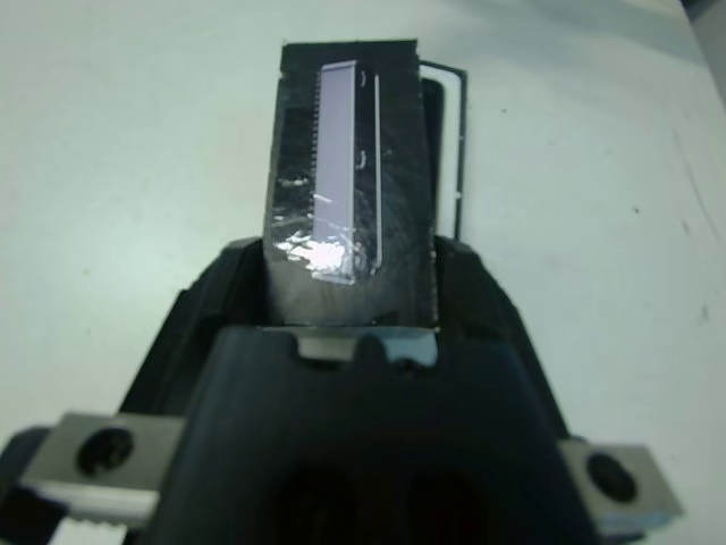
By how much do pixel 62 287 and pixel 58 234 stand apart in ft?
0.089

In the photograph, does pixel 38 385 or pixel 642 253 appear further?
pixel 642 253

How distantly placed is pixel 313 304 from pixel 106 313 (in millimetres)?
104

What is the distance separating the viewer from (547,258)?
0.611 feet

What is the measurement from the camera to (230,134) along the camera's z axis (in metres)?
0.188

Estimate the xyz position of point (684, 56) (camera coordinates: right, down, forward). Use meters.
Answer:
(0.294, -0.188, 0.272)

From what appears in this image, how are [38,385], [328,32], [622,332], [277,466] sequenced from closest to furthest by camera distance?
[277,466] < [38,385] < [622,332] < [328,32]

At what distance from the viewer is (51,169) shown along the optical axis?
0.164 metres

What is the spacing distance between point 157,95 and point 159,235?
0.090 meters

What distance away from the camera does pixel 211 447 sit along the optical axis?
43 mm

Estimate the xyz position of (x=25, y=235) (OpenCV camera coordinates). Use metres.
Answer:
(-0.145, -0.018, 0.150)

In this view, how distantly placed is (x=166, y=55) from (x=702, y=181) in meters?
0.360

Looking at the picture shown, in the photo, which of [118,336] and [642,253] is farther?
[642,253]

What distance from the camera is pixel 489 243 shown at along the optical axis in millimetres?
185

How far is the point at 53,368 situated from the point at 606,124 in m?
0.346

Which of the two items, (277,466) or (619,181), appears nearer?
(277,466)

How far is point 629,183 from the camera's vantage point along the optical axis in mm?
213

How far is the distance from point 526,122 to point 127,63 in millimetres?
252

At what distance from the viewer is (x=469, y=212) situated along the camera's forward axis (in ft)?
0.625

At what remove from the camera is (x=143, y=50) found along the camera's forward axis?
201 mm

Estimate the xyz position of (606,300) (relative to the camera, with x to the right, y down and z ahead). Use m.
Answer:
(0.143, 0.014, 0.181)

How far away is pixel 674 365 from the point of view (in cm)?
17.2

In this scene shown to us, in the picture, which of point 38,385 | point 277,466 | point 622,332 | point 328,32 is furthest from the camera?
point 328,32
